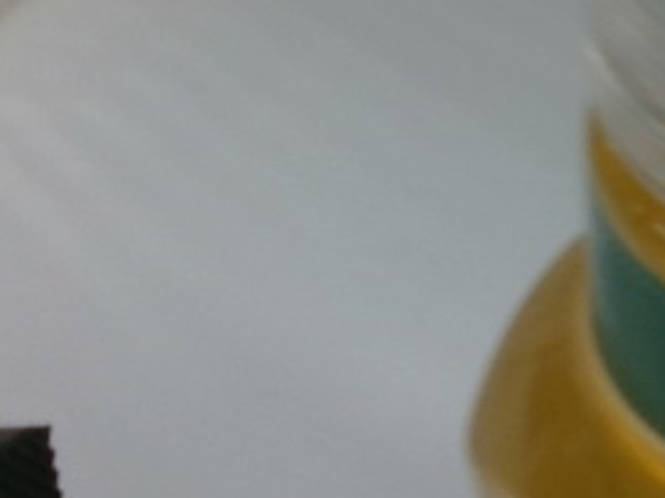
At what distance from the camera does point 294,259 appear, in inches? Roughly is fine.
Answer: 12
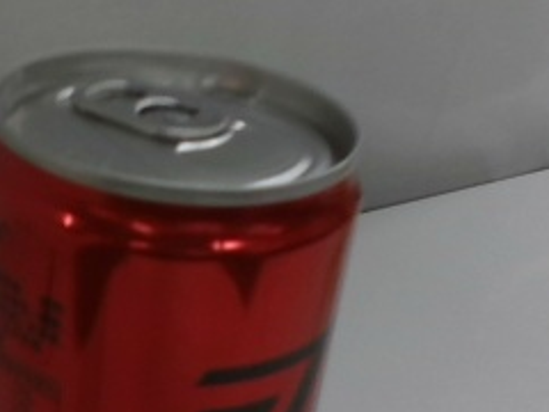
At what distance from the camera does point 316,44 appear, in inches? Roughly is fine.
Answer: 15
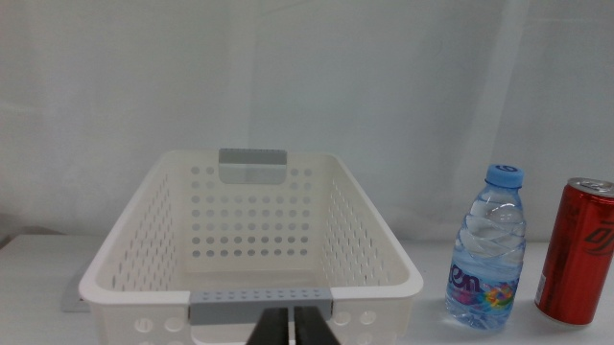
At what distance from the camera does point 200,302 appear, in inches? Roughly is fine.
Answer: 9
